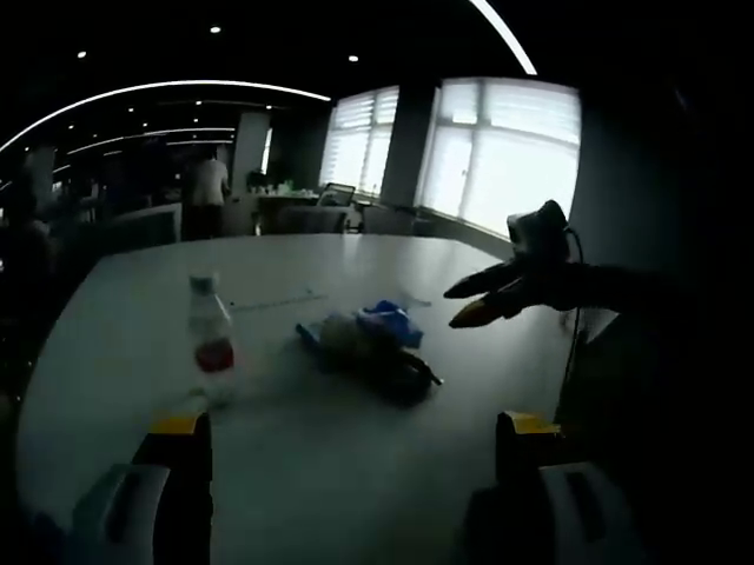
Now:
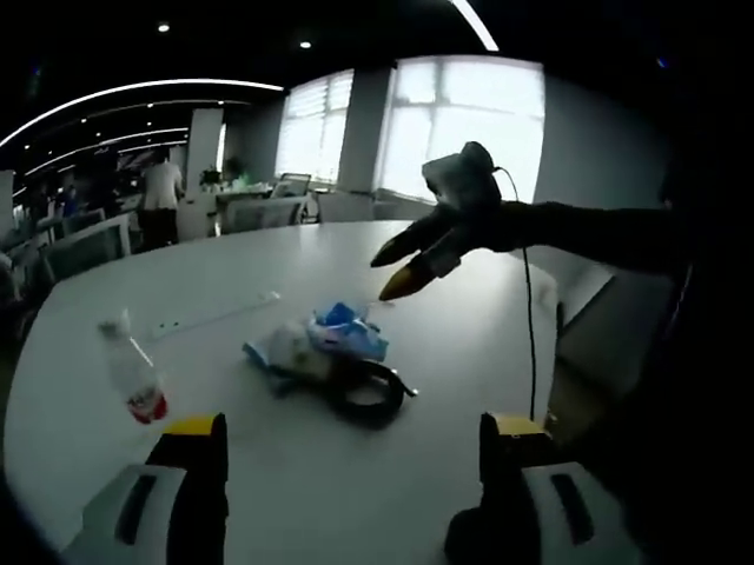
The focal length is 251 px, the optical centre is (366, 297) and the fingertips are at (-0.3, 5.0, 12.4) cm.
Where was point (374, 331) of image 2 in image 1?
[413, 322]
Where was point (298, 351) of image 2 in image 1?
[349, 333]
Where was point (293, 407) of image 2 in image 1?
[335, 383]
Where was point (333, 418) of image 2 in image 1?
[369, 396]
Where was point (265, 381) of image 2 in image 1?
[313, 359]
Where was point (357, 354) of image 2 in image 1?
[398, 339]
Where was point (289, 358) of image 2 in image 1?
[339, 338]
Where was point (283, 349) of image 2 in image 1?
[334, 330]
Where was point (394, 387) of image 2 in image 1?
[423, 376]
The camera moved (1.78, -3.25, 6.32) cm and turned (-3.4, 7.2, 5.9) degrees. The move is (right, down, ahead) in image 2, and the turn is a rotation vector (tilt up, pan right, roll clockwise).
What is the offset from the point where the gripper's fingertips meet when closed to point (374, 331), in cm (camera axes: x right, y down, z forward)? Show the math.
Same point in image 1: (413, 322)
Lens distortion: small
Without the rotation = (413, 322) rotated by (3.4, -7.2, -5.9) degrees = (382, 304)
Shift in y = 304 − 331 = -27 px
Pixels from centre = 304 − 297 = 7 px
Depth = (focal length × move down − pixels from centre × move ahead) ÷ shift = (251 × (-3.25) − 7 × 6.32) ÷ (-27) = (-815.75 − 44.24) ÷ (-27) = -859.99 ÷ (-27) = 31.9 cm
Right of the camera = (x − centre x) × depth ÷ focal length = (374 − 366) × 31.9 ÷ 251 = 1.0 cm
Down from the camera = (y − centre y) × depth ÷ focal length = (331 − 297) × 31.9 ÷ 251 = 4.3 cm
From the fingertips = (right, down, depth) − fingertips = (1.0, 4.3, 31.9) − (-0.3, 5.0, 12.4) = (1.3, -0.7, 19.5) cm
Between the fingers? no
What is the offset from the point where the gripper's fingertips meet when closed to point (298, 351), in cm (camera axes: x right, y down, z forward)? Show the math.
Same point in image 1: (349, 333)
Lens distortion: too large to triangulate
Depth ≈ 30.9 cm
Right of the camera ≈ -8.7 cm
Down from the camera ≈ 6.9 cm
From the fingertips = (right, down, depth) − fingertips = (-8.7, 6.9, 30.9) − (-0.3, 5.0, 12.4) = (-8.4, 1.9, 18.5) cm
Between the fingers? no
